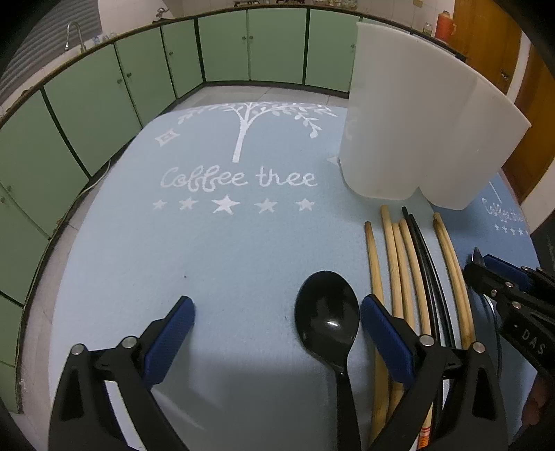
nearer to lens (pixel (x=423, y=217) / pixel (x=154, y=83)) = pixel (x=423, y=217)
nearer to lens (pixel (x=335, y=284) / pixel (x=301, y=240)) = pixel (x=335, y=284)
nearer to lens (pixel (x=372, y=197) / pixel (x=411, y=250)) = pixel (x=411, y=250)
pixel (x=144, y=214) → pixel (x=372, y=197) length = 17.9 centimetres
